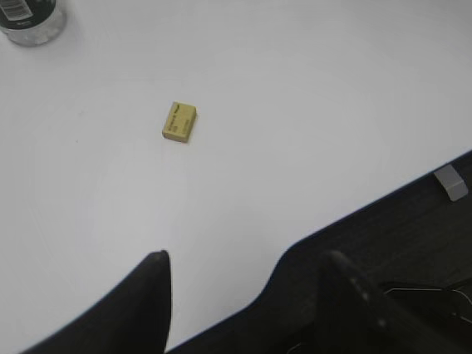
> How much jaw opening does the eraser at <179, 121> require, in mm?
The eraser at <179, 121>: about 23 mm.
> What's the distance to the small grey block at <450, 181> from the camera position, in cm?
It's about 103.6 cm away.
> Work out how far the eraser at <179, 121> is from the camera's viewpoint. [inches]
The depth is 13.9 in.
